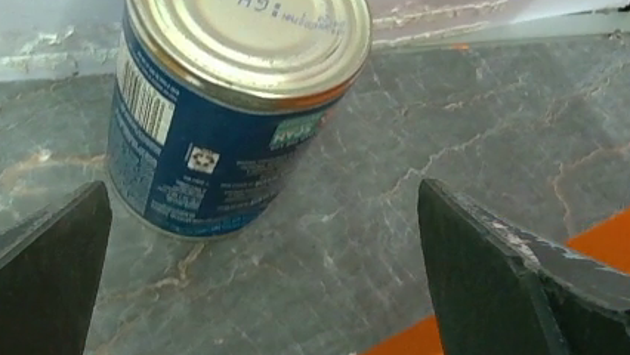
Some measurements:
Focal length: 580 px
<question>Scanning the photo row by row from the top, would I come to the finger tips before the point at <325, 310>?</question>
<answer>Yes.</answer>
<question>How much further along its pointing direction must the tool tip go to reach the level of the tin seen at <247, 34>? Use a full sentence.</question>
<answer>The remaining forward travel before the fingers are even with the tin seen at <247, 34> is 57 mm.</answer>
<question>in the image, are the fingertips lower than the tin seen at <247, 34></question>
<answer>Yes.</answer>
